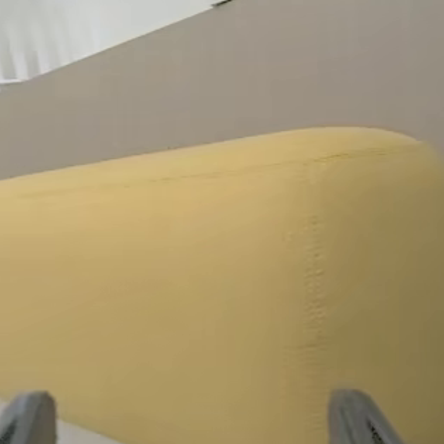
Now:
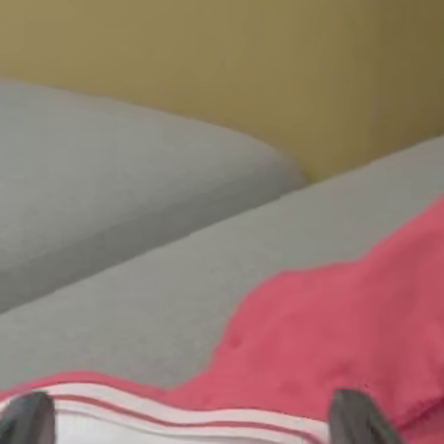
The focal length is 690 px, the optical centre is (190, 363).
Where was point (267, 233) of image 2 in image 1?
out of view
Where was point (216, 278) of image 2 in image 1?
out of view
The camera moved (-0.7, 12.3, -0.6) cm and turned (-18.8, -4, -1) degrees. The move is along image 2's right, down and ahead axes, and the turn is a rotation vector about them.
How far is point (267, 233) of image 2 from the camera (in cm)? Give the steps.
In image 1: out of view, so can't triangulate
Depth by eye ~ 41.8 cm
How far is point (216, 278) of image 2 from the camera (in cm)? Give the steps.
In image 1: out of view, so can't triangulate
Depth by eye ~ 36.8 cm
